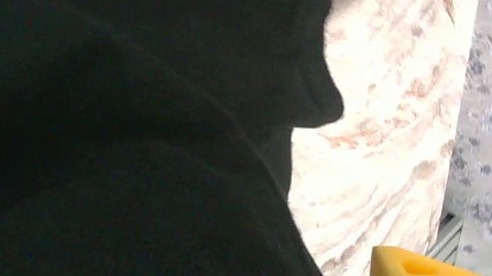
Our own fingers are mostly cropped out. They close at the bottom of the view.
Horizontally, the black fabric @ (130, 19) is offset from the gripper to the left.
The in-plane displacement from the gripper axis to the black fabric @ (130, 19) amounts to 5cm to the left and 4cm up.
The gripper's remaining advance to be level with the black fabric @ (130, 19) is 6cm.
